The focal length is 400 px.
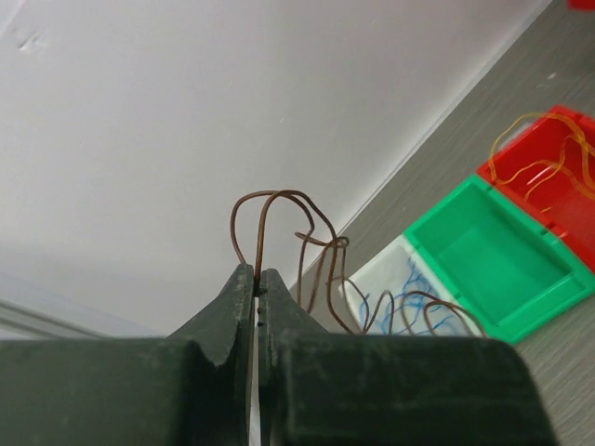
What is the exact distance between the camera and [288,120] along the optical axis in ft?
2.088

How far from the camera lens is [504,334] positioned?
46.6 cm

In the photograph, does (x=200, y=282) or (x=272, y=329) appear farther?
(x=200, y=282)

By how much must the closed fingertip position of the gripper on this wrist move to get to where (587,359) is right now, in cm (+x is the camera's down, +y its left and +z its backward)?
(12.3, -31.6, -29.4)

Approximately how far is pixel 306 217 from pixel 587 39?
1.618 feet

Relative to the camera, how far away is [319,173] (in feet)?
2.314

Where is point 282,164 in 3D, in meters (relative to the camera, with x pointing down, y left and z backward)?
(-0.096, 0.027, -0.668)

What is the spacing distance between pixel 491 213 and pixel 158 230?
493 mm

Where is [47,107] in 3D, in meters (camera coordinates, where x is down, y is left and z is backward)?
(-0.151, 0.324, -0.492)

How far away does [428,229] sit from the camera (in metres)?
0.569

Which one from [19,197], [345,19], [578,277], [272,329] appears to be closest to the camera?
[272,329]

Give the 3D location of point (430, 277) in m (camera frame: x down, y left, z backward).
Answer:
(0.068, -0.165, -0.515)

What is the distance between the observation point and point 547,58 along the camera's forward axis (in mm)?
650

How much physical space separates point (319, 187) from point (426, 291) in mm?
252

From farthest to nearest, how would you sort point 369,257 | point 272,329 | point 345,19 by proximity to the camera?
point 369,257, point 345,19, point 272,329

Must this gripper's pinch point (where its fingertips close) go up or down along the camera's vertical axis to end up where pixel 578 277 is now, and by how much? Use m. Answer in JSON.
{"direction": "down", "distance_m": 0.038}

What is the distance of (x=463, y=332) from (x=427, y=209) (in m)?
0.208

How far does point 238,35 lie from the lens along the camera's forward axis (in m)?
0.548

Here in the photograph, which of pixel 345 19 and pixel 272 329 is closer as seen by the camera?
pixel 272 329

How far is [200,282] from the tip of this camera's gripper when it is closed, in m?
0.594

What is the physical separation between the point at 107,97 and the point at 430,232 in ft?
1.567

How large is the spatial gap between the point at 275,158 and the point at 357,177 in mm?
166

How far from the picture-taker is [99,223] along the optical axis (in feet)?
1.931

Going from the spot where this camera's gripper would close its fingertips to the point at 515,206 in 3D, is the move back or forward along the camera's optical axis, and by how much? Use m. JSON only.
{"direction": "forward", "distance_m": 0.339}

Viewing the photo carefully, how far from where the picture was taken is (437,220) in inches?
22.22

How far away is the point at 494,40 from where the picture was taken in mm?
716

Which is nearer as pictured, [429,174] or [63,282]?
[63,282]
